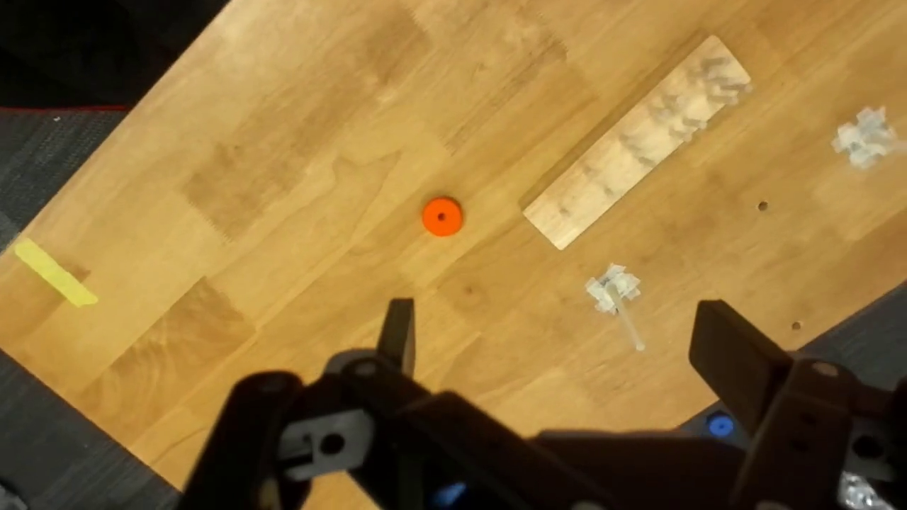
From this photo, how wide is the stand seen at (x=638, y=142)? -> About 5.4 centimeters
